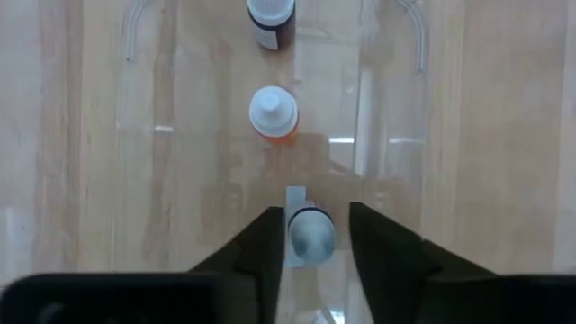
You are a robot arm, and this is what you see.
Q1. The small food coloring bottle seen at <310, 236>: nearer than 1 in to the end effector's fingertips?
A1. Yes.

